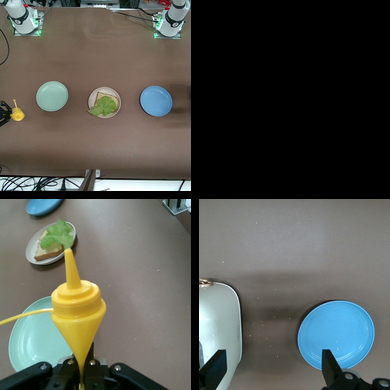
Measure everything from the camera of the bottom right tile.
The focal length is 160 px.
### I need to know whether the toaster at 204,315 is less than 7 centimeters from the hand's fingertips. Write 1 for yes and 0 for no.
0

### tool tip to the blue plate at 335,332, distance please
Roughly is fine.
30 centimeters

